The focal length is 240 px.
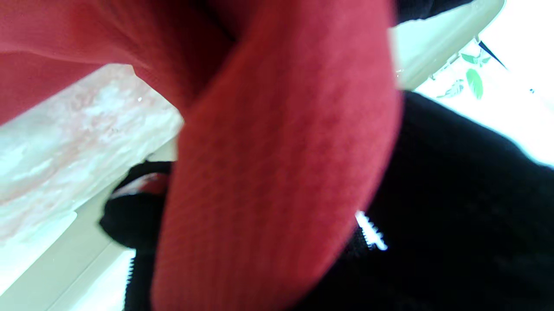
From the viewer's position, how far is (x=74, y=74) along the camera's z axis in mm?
172

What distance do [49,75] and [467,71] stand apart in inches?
37.64

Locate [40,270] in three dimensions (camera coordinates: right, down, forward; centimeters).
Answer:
(-34.2, 16.5, 33.1)

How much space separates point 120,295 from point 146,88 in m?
0.316

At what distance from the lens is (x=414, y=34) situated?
1.712ft

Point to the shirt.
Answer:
(277, 151)

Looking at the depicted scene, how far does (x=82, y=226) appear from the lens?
0.360m

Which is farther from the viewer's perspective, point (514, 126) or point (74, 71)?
point (514, 126)

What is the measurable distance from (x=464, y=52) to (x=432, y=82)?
8.68 inches

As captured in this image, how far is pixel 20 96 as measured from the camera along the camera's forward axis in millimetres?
153

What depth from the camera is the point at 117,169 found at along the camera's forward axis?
361 mm

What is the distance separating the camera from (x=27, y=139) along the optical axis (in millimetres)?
194

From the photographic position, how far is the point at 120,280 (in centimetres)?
35.5

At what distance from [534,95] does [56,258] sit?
1347 millimetres

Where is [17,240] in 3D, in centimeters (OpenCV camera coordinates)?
(-34.1, 11.2, 30.2)

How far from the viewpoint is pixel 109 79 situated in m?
0.211

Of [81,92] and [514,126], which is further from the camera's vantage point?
[514,126]

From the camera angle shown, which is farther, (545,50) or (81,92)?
(545,50)
